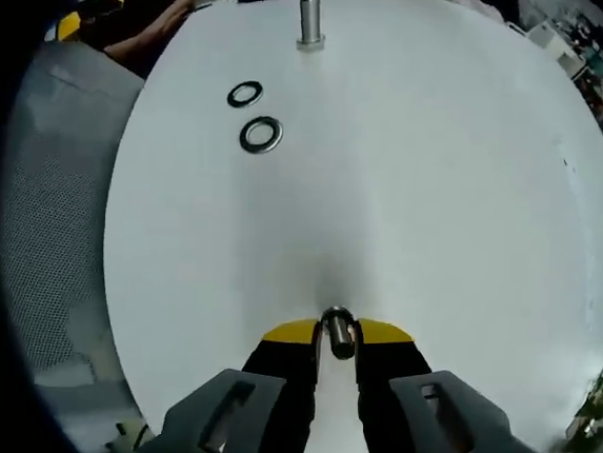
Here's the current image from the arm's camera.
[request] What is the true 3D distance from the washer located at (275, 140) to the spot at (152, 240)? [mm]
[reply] 136
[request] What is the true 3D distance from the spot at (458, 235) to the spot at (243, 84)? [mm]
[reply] 239
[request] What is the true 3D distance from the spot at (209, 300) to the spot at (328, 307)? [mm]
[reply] 86
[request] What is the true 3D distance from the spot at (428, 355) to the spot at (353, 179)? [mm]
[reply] 146
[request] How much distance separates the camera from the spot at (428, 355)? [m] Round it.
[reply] 0.12
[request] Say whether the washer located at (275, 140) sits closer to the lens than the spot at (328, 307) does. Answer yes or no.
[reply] No.
